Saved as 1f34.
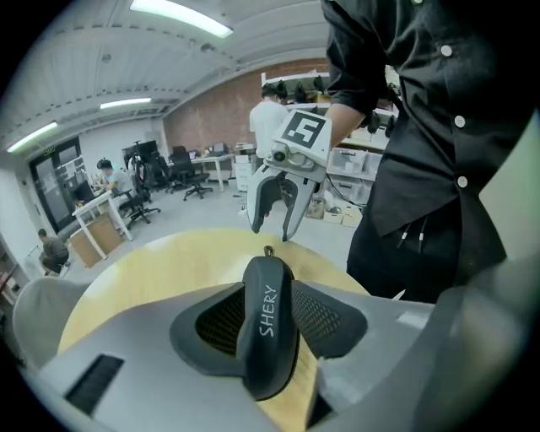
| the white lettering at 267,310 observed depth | 9.8 centimetres |
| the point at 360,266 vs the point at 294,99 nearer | The point at 360,266 |
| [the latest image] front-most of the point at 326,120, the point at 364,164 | The point at 326,120 |
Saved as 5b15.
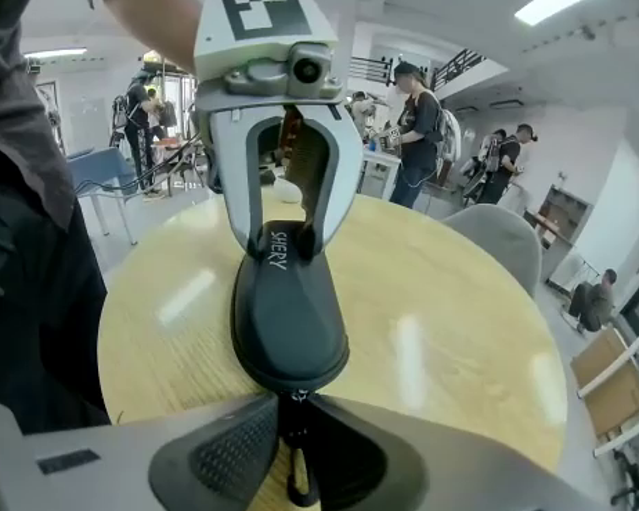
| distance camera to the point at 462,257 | 34.0 centimetres |
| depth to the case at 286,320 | 10.0 centimetres |
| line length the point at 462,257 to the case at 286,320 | 36.2 centimetres |
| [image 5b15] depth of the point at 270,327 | 9.7 centimetres |
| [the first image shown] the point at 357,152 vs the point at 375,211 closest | The point at 375,211 |
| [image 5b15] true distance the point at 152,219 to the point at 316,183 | 253.3 centimetres |
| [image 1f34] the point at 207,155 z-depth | 277.8 centimetres |
